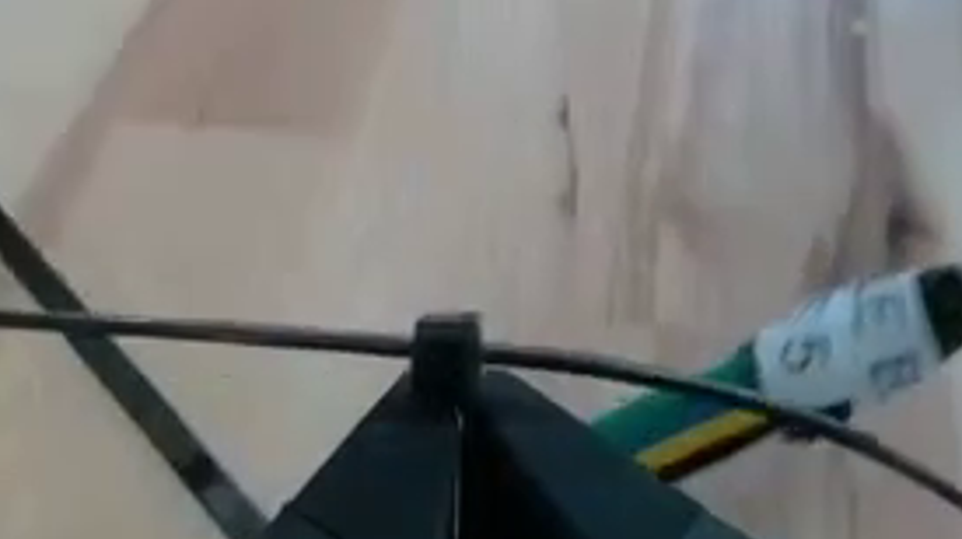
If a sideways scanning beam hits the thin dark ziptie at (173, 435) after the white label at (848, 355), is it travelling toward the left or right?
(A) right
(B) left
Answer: (B) left
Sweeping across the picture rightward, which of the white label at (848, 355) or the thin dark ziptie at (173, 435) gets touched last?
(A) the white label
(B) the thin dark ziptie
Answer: (A) the white label
